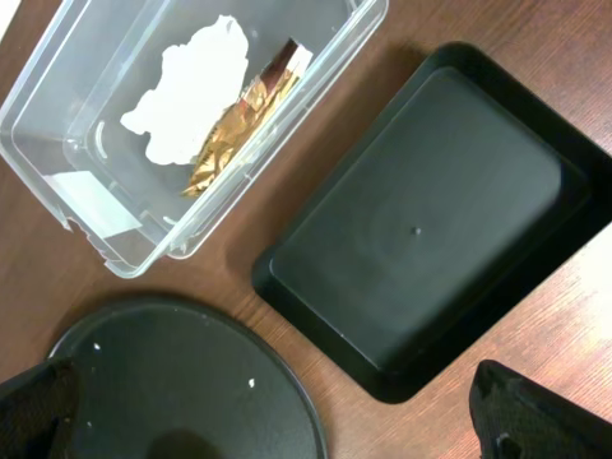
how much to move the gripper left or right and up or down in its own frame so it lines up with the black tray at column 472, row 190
right by 6.9 in; down by 1.9 in
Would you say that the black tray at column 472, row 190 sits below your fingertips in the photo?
no
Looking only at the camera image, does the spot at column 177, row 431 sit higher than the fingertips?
no
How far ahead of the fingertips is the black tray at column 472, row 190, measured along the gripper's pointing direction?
10.8 in
